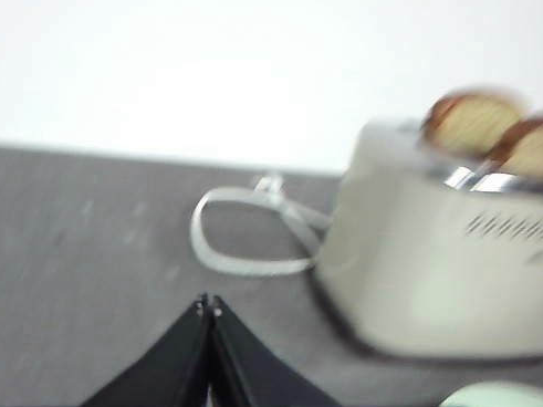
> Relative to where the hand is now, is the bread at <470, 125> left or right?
Right.
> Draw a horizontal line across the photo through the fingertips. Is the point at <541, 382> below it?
Yes.
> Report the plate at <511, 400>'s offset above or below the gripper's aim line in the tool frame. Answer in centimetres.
Down: 21.2 centimetres.
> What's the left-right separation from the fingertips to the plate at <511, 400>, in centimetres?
Right: 24.3 centimetres.
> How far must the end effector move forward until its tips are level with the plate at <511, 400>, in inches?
8.2 inches.
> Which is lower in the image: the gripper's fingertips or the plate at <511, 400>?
The plate at <511, 400>.
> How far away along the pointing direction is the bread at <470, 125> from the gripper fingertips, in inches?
13.7 inches.
